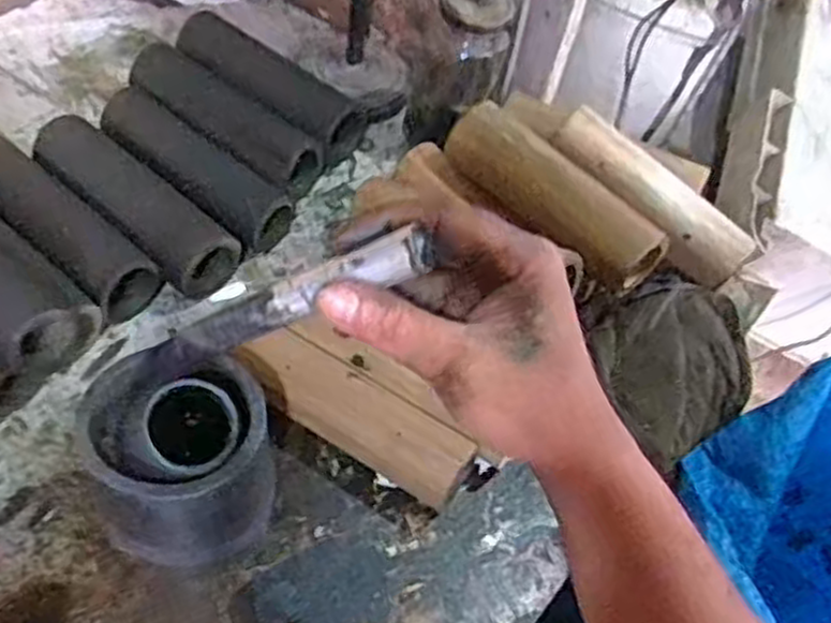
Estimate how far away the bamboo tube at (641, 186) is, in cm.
64.3
